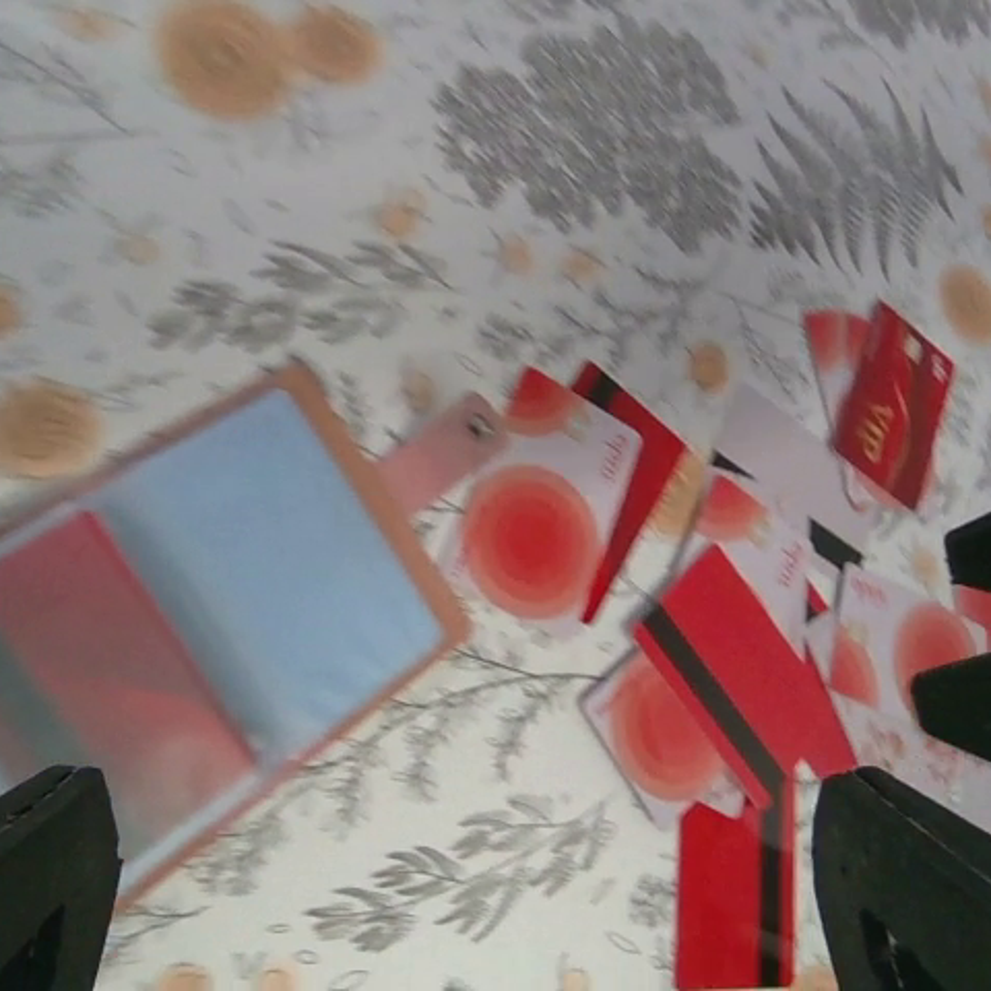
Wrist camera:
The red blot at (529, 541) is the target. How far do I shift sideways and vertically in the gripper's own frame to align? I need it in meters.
right by 0.02 meters and down by 0.08 meters
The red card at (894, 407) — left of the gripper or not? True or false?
false
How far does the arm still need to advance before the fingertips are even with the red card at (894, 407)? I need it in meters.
around 0.31 meters
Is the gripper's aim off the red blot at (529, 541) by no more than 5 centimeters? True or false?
false
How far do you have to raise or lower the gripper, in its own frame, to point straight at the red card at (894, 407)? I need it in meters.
down by 0.06 meters
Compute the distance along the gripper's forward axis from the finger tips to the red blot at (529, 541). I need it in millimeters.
around 204 millimeters
